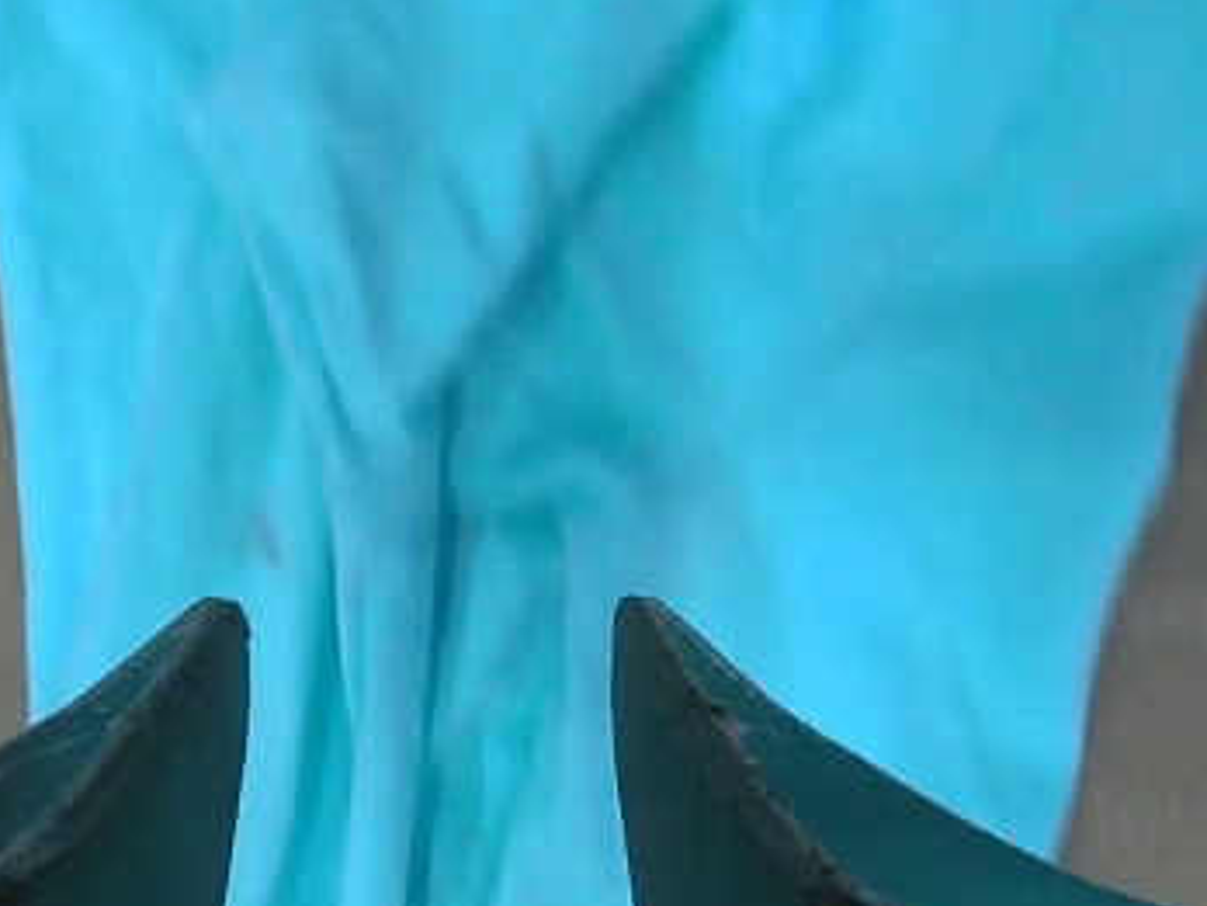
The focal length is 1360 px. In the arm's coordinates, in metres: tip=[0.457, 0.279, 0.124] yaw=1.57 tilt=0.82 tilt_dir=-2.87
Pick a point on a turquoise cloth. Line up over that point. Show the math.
Turquoise cloth: pixel (626, 85)
Going straight down, the gripper lands at: (571, 514)
Gap right in the picture ≈ 0.009 m
Gap up in the picture ≈ 0.071 m
Picture right, in the arm's axes = (cos(yaw), sin(yaw)) = (cos(1.57), sin(1.57)) = (0.001, 1.000)
Picture up, in the arm's axes = (-sin(yaw), cos(yaw)) = (-1.000, 0.001)
Move = gap right × picture right + gap up × picture up = 0.009 × (0.001, 1.000) + 0.071 × (-1.000, 0.001) = (-0.071, 0.009) m
New position = tip + move = (0.457, 0.279) + (-0.071, 0.009) = (0.386, 0.288) m
Length of the move = √((-0.071)² + 0.009²) = 0.072 m
Lined up to begin with (within 0.02 m)? 0.072 ≥ 0.02, so no
